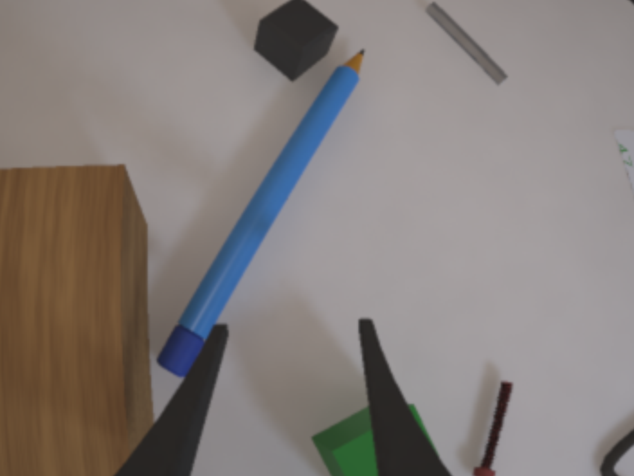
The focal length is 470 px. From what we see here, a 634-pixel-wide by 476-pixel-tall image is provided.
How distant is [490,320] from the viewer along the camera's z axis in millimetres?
160

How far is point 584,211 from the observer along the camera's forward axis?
0.184 meters

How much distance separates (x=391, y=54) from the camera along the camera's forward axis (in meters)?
0.180

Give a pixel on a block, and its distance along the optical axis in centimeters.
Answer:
(355, 462), 11.3 centimeters

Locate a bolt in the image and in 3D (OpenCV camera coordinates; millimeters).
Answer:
(494, 433), at (60, 67, 144)

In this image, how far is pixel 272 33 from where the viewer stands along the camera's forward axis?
0.491ft

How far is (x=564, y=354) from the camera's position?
16.4 centimetres

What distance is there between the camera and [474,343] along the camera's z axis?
156 millimetres

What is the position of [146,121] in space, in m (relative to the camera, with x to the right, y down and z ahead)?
(-0.058, -0.039, 0.150)

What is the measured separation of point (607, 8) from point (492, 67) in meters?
0.142

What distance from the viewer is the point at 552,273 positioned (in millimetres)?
172

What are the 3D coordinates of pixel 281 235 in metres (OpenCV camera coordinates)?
(-0.011, -0.001, 0.151)

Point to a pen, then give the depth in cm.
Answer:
(256, 222), 14.0 cm

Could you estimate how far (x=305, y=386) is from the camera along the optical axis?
0.459ft
